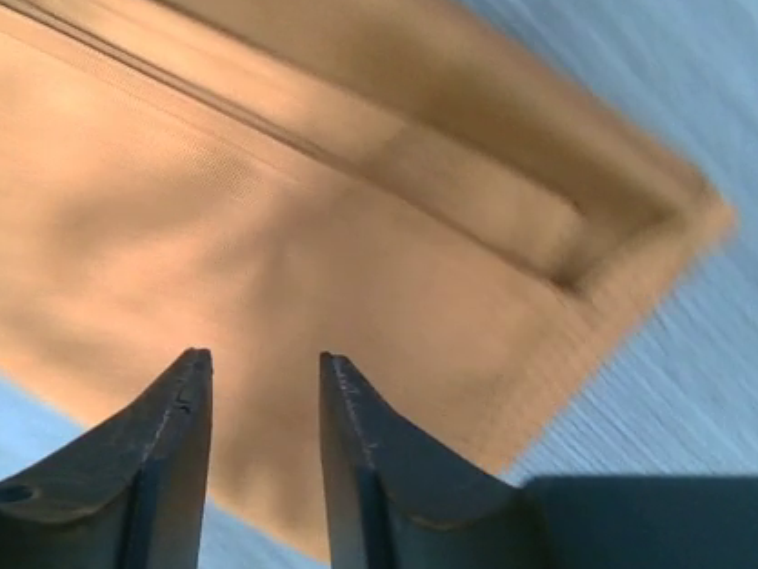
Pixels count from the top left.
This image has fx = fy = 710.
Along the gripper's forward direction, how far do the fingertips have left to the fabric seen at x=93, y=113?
roughly 7.2 cm
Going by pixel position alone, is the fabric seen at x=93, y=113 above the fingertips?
yes
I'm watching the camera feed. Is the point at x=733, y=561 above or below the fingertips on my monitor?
below
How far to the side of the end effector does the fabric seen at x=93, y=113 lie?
left by 4.5 cm
